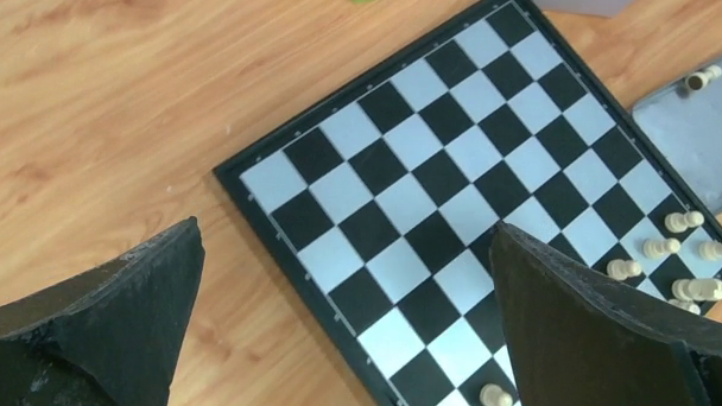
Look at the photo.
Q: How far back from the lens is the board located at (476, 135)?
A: The range from the camera to the board located at (476, 135) is 42 cm.
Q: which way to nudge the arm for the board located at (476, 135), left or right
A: In this image, the board located at (476, 135) sits on the gripper's right.
